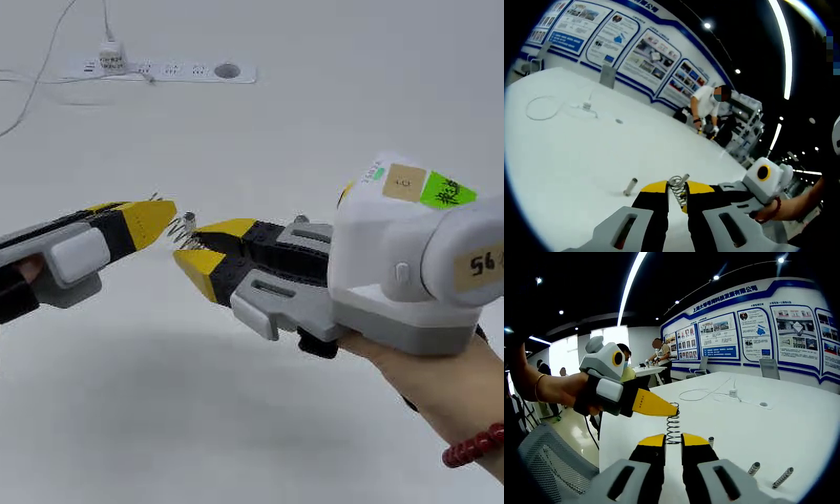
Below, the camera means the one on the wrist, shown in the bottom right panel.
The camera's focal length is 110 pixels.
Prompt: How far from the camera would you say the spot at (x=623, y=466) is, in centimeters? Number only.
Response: 5.2

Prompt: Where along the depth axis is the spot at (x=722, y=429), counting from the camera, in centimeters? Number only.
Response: 28.2

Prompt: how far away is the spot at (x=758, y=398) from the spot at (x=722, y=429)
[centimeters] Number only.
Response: 30.6

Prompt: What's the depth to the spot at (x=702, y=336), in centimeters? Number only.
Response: 269.3

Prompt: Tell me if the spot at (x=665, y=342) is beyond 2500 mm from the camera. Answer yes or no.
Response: yes

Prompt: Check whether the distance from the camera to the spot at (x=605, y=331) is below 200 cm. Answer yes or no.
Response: no

